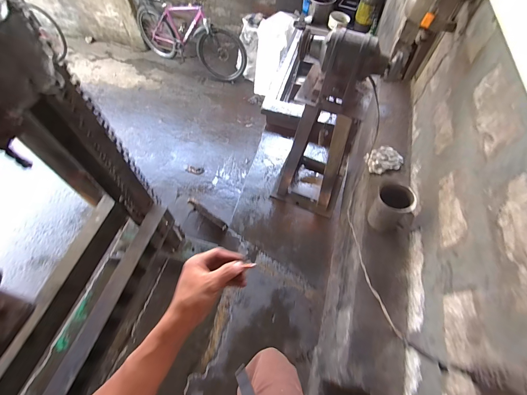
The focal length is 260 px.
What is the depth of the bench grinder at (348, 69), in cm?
106.2
